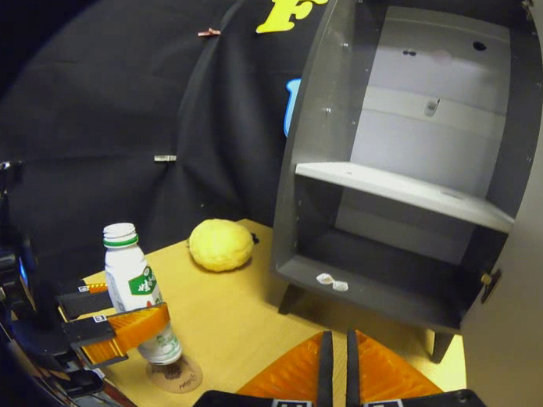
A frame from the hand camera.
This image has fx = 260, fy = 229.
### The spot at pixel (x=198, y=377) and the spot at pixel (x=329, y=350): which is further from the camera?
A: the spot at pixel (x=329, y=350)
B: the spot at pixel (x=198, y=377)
B

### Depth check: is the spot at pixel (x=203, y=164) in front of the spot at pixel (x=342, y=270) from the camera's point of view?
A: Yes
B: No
B

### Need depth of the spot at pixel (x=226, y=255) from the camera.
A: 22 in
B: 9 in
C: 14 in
A

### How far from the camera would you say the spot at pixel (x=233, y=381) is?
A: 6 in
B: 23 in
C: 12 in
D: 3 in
C

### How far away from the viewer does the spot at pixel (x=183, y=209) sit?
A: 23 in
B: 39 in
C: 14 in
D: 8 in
B

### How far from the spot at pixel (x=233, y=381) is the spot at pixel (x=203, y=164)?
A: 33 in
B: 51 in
A

